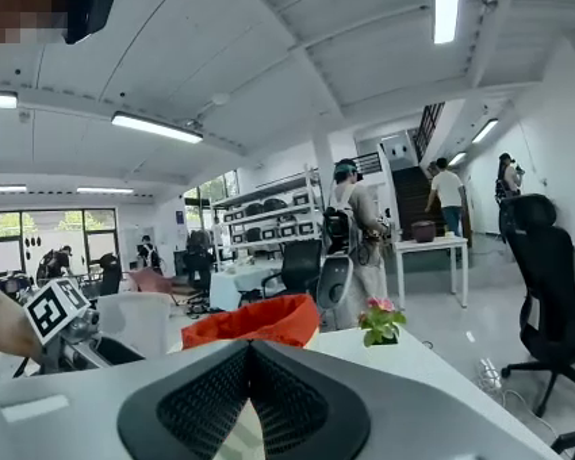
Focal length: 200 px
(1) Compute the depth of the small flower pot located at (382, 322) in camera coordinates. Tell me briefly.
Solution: Its depth is about 1.3 ft.
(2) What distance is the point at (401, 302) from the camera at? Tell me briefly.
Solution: About 7.4 ft.
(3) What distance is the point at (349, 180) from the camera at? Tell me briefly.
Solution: That's 5.7 ft.
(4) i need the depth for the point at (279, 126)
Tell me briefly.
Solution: It's 11.0 ft away.
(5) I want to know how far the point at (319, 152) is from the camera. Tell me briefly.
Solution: 10.6 ft.
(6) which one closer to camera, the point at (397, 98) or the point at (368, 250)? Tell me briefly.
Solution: It looks like the point at (368, 250) is nearer.
